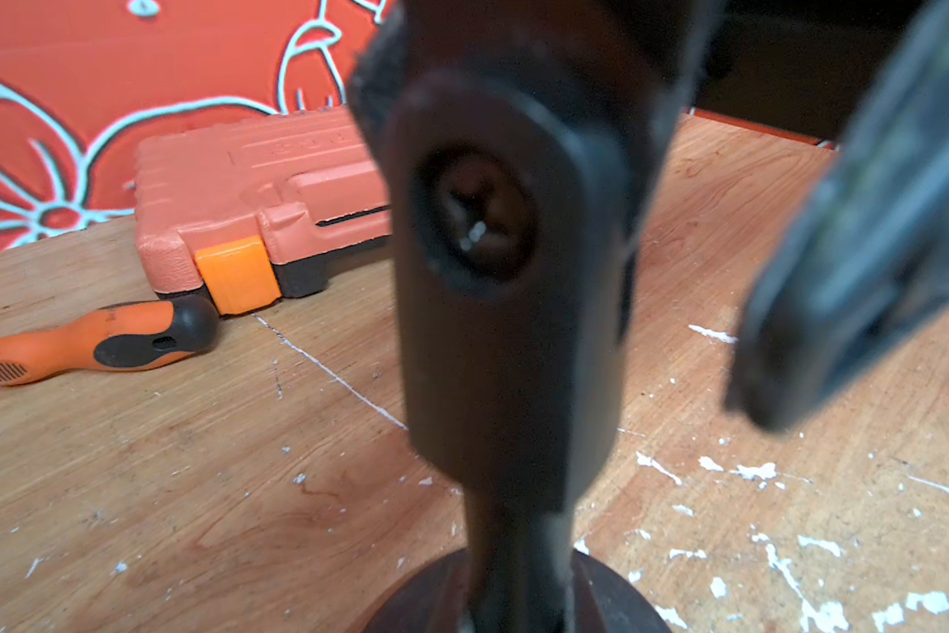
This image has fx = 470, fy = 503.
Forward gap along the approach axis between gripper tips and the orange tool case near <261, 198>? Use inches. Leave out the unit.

8.7

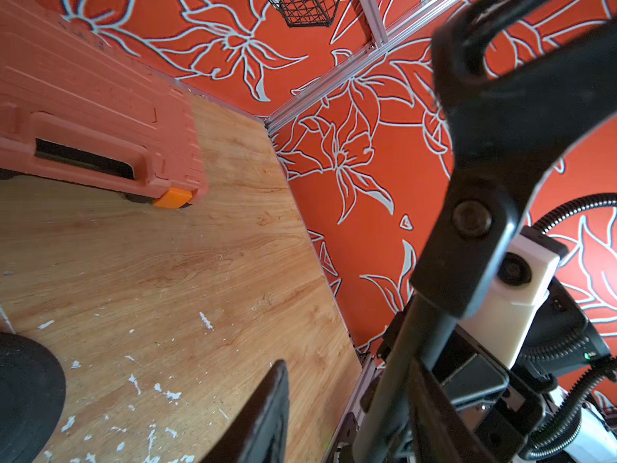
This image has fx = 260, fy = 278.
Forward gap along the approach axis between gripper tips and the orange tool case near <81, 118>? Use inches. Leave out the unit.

9.2

